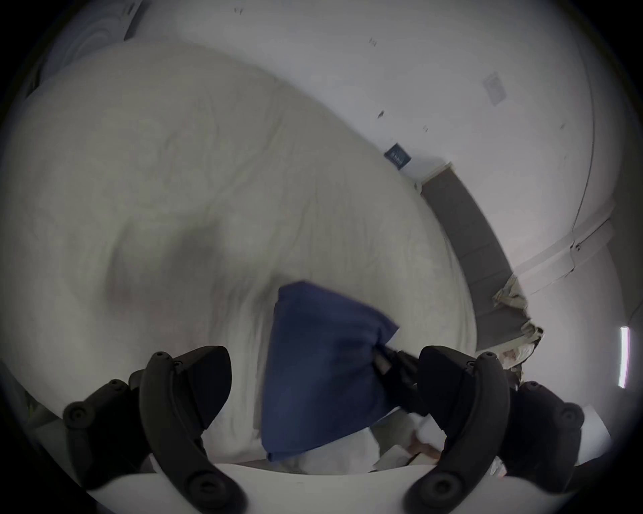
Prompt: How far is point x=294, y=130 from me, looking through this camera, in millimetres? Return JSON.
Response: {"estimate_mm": 373}

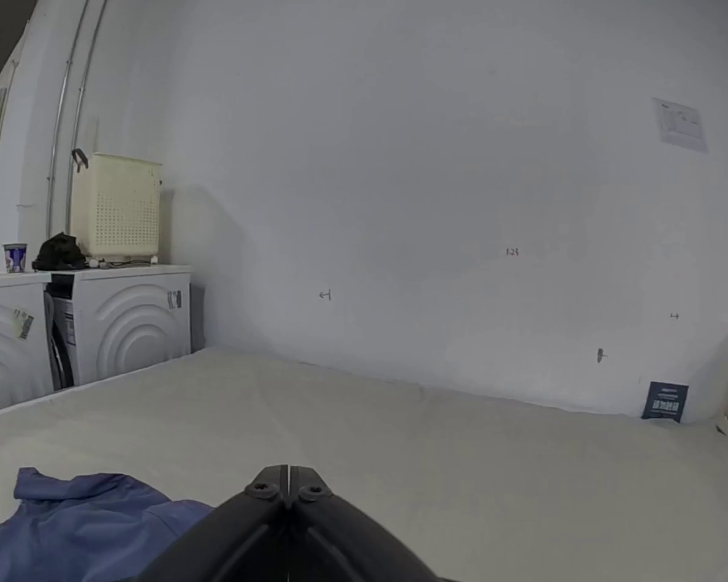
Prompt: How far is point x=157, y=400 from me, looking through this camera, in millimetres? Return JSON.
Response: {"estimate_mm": 743}

